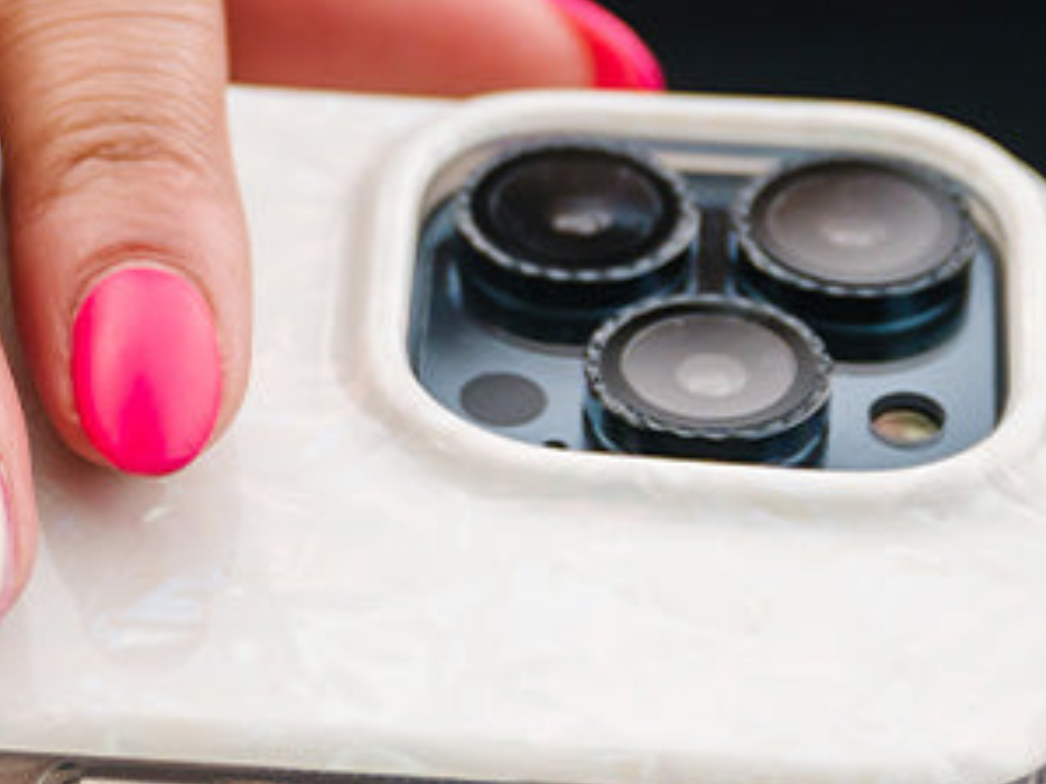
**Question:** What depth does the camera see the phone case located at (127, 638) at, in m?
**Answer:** Roughly 0.363 meters.

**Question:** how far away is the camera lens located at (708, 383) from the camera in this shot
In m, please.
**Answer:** I'd estimate 0.388 meters.

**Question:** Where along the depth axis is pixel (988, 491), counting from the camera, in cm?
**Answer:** About 37.6 centimeters.

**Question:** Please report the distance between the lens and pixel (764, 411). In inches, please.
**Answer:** 15.1 inches.

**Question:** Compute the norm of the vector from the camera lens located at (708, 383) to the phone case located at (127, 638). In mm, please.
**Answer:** Estimated: 51 millimeters.

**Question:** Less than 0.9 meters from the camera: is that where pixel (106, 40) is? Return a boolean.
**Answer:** true

